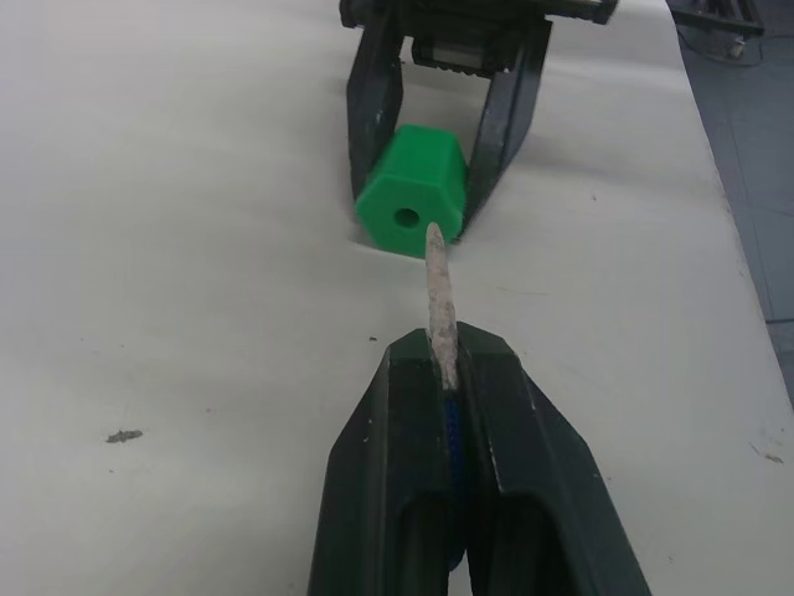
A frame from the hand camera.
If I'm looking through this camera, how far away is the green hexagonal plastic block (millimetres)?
148
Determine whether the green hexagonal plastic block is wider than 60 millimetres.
nope
